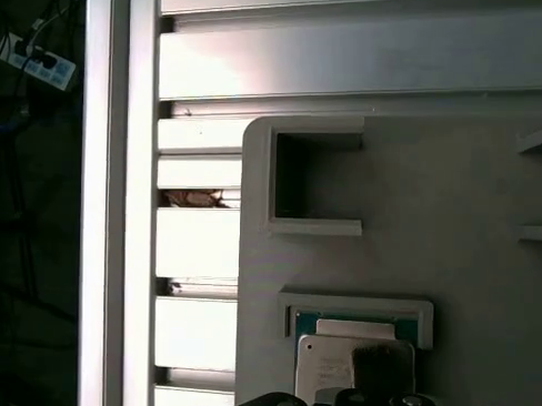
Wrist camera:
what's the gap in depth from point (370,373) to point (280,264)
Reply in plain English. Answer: 4 centimetres farther.
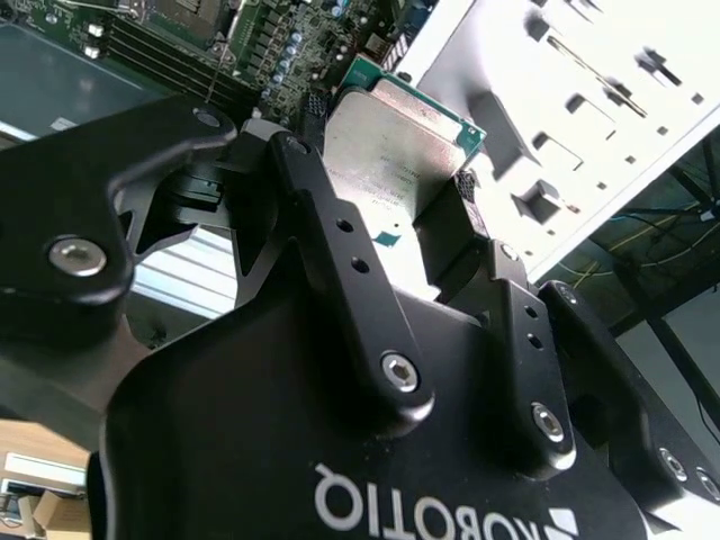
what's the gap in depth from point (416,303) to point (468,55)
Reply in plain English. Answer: 32 centimetres farther.
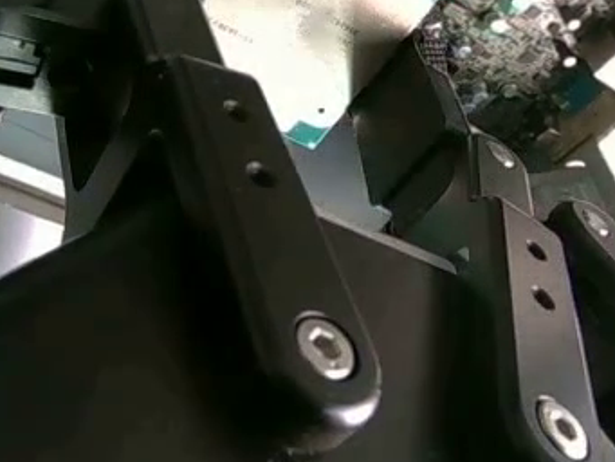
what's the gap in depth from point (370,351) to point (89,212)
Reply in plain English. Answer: 3 centimetres farther.
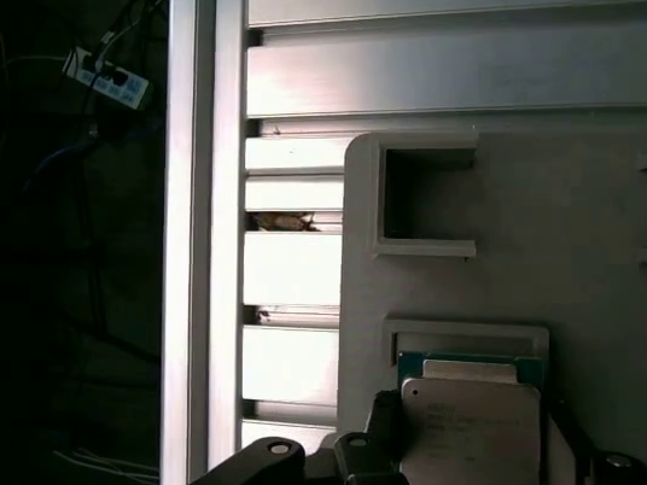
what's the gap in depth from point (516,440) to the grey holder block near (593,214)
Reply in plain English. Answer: 4 centimetres farther.
